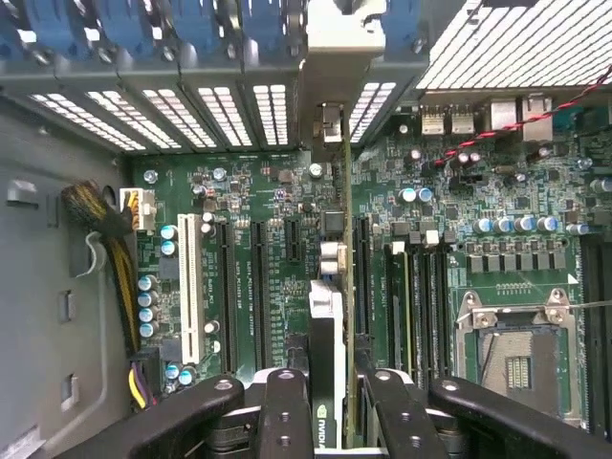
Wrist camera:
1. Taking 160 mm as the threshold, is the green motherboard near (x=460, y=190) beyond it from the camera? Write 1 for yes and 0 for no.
1
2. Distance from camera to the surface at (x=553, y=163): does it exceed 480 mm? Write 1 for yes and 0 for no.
0
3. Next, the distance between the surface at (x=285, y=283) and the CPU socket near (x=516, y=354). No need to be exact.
150 mm.
